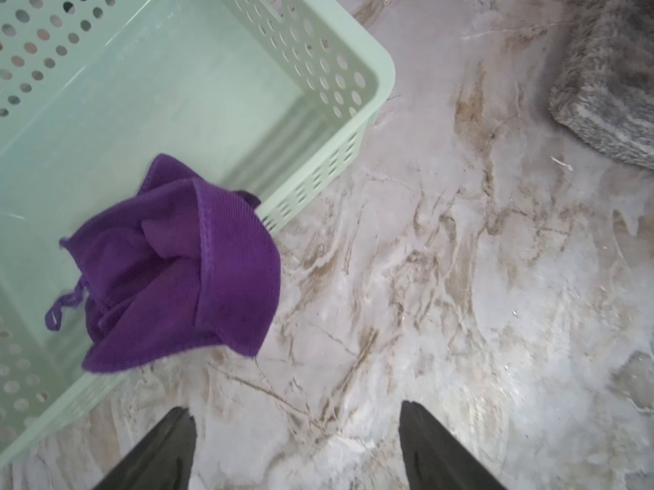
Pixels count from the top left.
How far is the grey dishcloth seen at (634, 36) from the fingertips, broken down into sideways, up-down and forward-back?
1: left: 9 inches; down: 5 inches; forward: 7 inches
2: left: 9 inches; up: 5 inches; forward: 7 inches
3: right: 9 inches; down: 5 inches; forward: 7 inches
4: right: 9 inches; up: 5 inches; forward: 7 inches
4: right: 9 inches; up: 5 inches; forward: 7 inches
how far away is the mint-green basket seen at (48, 92) from the camera in this shot
1: 10 inches
2: 6 inches
3: 28 inches
4: 17 inches
1: 10 inches
How deep is the purple cloth seen at (177, 256) relative to the fingertips, in the gripper's pointing direction?
1: 2 inches
2: 4 inches
2: 4 inches
how far left-right is the purple cloth seen at (177, 256) relative to the hand
1: right: 3 inches
2: left: 3 inches
2: left: 3 inches
In this wrist-cam shot, is the mint-green basket seen at (48, 92) on the left or the right side of the fingers?
1: left
2: right
1: left
